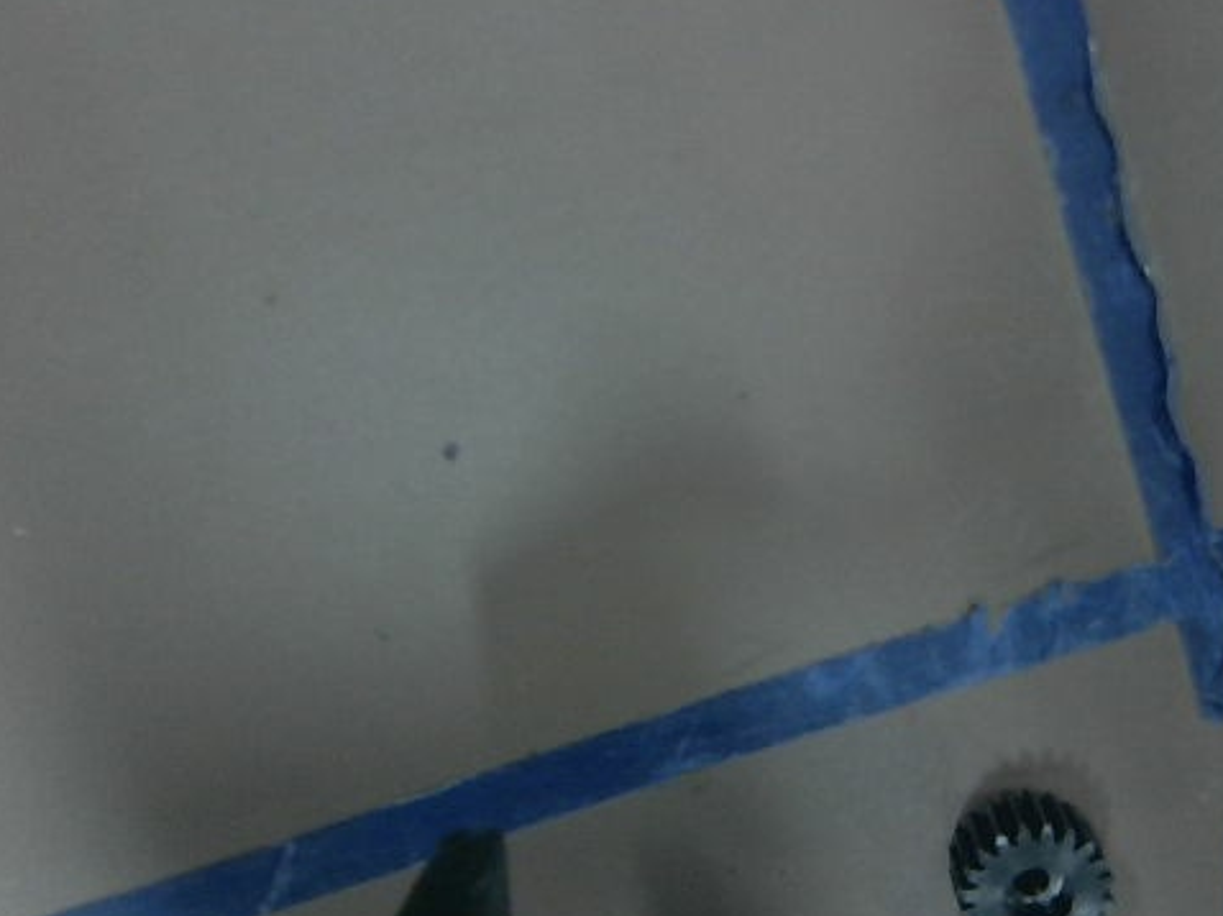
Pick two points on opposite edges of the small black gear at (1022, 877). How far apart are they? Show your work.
True span ~ 2.2 cm
Opposite edges: (958, 904), (1100, 845)
Span in the image = sqrt((1100 - 958)**2 + (904 - 845)**2) = 154 px
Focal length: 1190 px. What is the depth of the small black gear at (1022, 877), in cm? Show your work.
Distance = focal length * true span / span in the image = 1190 * 2.2 / 154 = 17.0 cm
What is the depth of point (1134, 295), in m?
0.161
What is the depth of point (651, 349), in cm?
16.2
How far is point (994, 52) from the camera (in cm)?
15.6
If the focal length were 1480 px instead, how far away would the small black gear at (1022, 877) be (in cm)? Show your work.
Distance = focal length * true span / span in the image = 1480 * 2.2 / 154 = 21.1 cm
